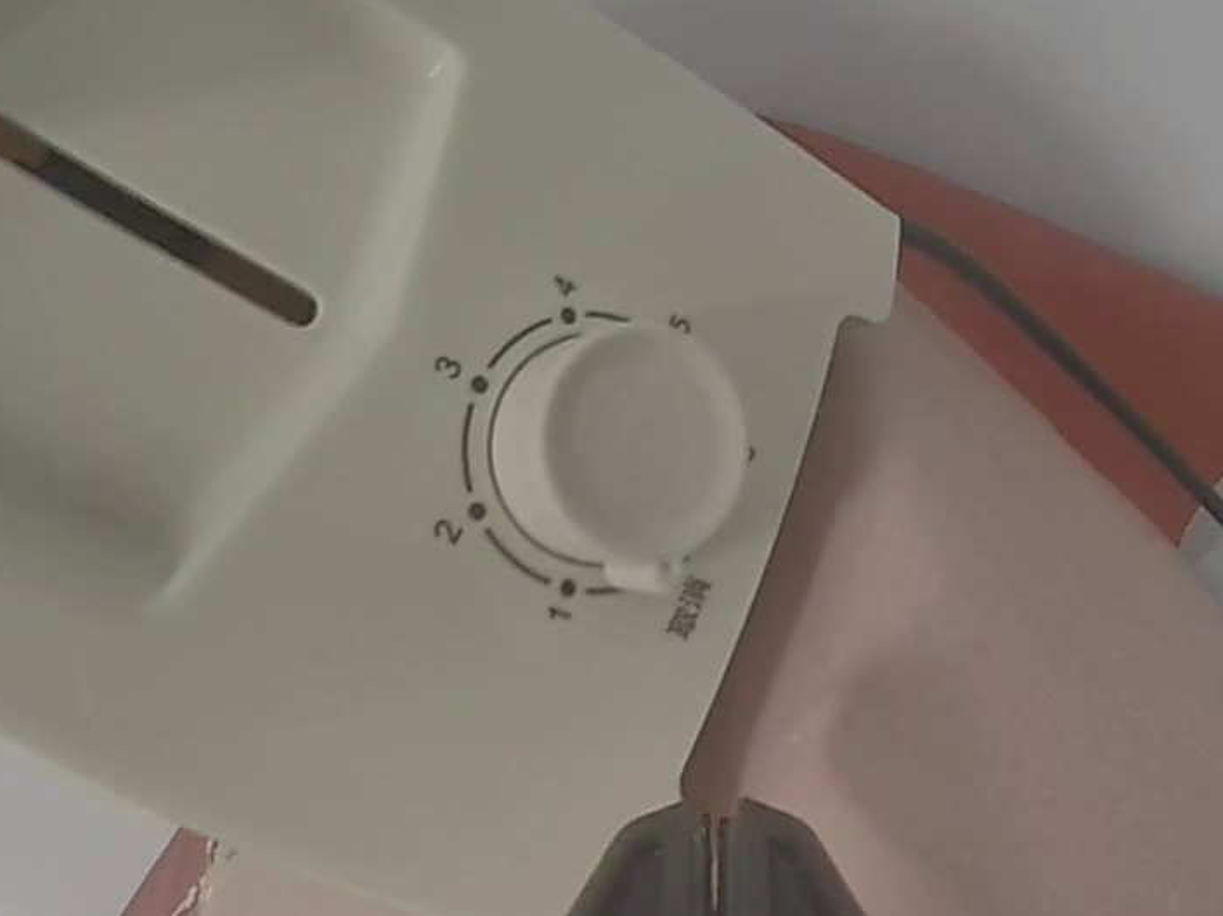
Give your best guess for how wide the round dial at pixel 614,426 is.
A. 63 millimetres
B. 31 millimetres
C. 44 millimetres
-> B
Quick one: depth of the round dial at pixel 614,426?
A. 105 millimetres
B. 175 millimetres
C. 63 millimetres
-> A
